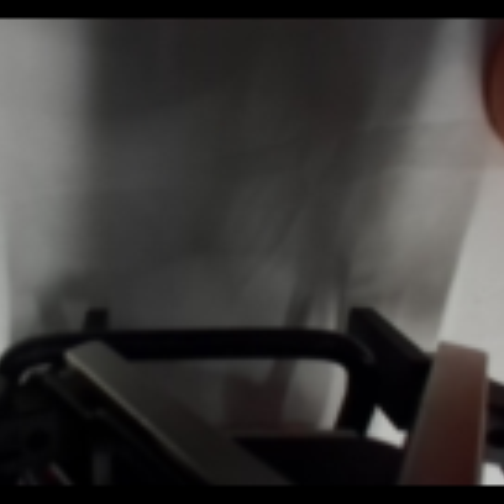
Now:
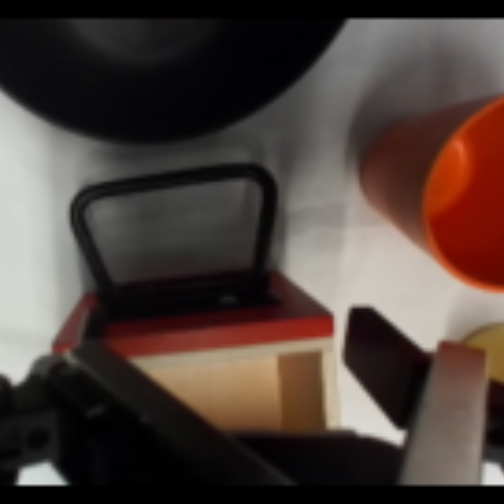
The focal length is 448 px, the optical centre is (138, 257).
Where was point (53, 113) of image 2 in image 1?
out of view
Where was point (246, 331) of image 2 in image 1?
moved
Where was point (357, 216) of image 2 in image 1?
[477, 147]
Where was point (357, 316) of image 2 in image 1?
on the gripper
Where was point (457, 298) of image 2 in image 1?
out of view
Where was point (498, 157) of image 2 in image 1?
out of view
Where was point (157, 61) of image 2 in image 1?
out of view
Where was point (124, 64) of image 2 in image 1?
out of view
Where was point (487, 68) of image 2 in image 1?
out of view
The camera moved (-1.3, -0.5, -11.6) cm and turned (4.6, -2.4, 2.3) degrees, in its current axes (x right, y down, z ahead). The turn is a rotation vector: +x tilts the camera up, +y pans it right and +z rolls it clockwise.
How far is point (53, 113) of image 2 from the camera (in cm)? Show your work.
Same point in image 1: out of view, so can't triangulate
Depth by eye ≈ 18.3 cm
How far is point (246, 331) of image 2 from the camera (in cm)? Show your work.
Same point in image 1: it moved, so can't triangulate
Depth by eye ≈ 18.8 cm
